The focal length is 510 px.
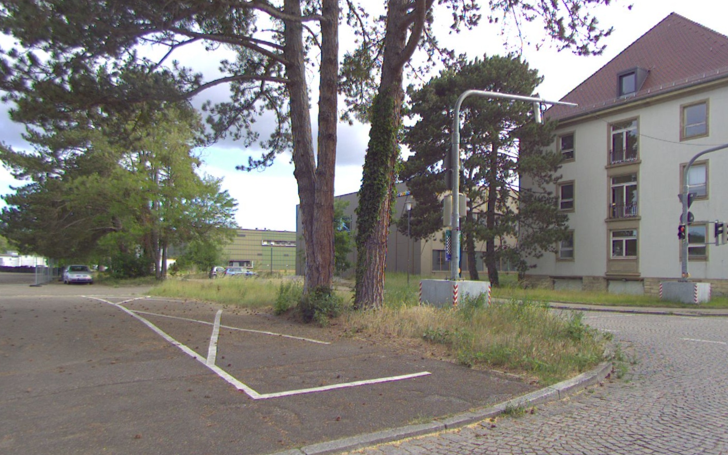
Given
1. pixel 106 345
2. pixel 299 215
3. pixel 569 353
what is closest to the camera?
pixel 569 353

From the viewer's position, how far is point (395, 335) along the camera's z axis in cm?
920

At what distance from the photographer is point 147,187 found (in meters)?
39.5

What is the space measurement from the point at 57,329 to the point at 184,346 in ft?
9.49

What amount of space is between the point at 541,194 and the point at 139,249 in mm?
31112

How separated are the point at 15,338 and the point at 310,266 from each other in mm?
6372

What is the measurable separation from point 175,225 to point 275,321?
3842 cm

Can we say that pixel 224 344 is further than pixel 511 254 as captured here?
No

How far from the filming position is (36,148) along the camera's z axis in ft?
136

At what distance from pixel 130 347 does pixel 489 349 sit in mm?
5536

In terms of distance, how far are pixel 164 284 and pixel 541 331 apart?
823 inches

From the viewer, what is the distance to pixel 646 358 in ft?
28.3

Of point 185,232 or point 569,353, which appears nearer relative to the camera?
point 569,353

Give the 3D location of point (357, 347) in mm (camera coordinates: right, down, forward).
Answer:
(-110, 1897, 8332)

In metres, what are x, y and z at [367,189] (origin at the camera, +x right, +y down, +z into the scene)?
(0.08, -0.87, 12.38)

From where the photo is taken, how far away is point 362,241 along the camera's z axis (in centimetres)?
1246

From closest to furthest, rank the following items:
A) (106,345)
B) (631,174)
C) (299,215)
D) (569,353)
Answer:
(569,353)
(106,345)
(299,215)
(631,174)

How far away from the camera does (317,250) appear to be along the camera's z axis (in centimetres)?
1264

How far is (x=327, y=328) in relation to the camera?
33.9 ft

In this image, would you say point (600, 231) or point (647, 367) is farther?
point (600, 231)

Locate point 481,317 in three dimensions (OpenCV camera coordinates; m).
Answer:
(2.60, 1.91, 11.38)

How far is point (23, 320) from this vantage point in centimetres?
985

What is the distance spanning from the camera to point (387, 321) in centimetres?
1018
